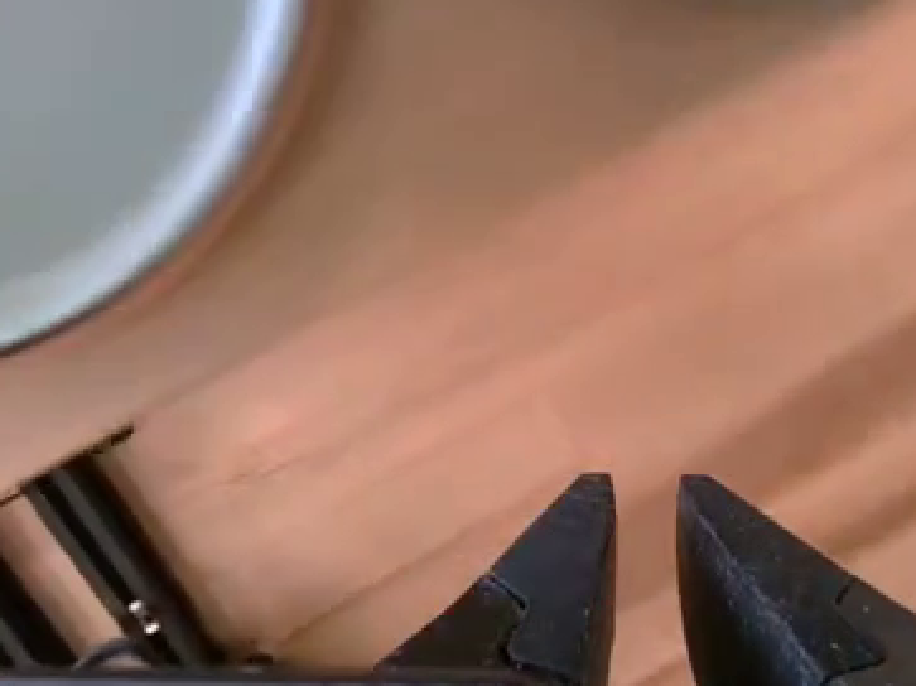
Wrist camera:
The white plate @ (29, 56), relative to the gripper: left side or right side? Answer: left
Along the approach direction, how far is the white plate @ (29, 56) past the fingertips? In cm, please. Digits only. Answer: 8.9
